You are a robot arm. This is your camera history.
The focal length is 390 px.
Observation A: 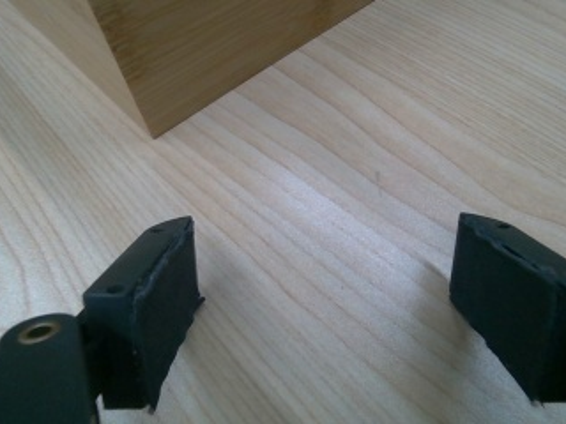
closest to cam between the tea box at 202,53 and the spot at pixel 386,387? The spot at pixel 386,387.
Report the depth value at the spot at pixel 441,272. 0.105 m.
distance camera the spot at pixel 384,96 0.140 m.
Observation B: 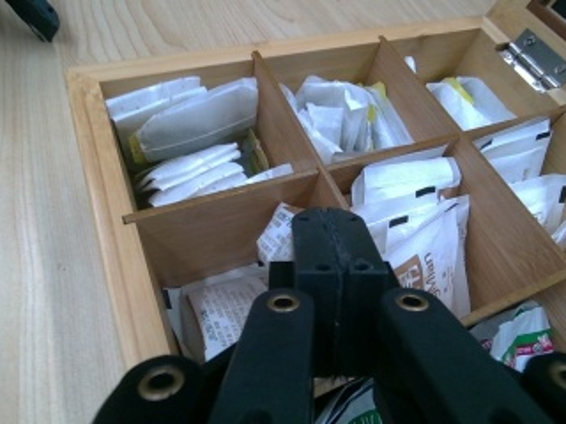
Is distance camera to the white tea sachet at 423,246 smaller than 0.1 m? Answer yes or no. No.
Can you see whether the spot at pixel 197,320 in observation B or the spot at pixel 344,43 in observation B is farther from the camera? The spot at pixel 344,43 in observation B.
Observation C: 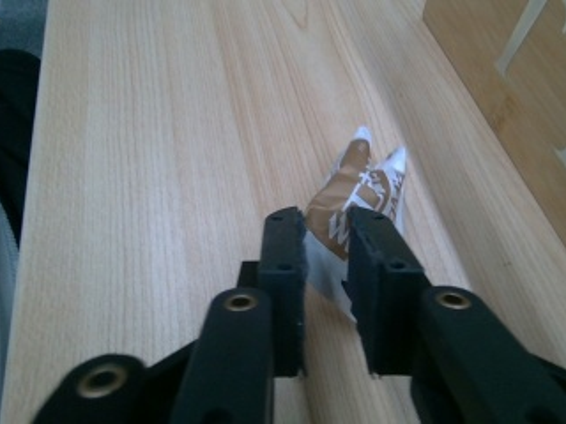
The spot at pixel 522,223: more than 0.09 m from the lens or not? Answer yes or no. Yes.
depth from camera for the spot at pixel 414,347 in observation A 0.095 m.
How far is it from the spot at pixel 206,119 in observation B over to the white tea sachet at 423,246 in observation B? 0.107 m.
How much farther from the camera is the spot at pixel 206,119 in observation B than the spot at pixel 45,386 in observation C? 0.058 m.
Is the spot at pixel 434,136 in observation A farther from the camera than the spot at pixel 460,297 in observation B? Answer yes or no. No.
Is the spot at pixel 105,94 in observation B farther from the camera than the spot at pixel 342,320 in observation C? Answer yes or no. Yes.
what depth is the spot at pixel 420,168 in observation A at 0.123 m.
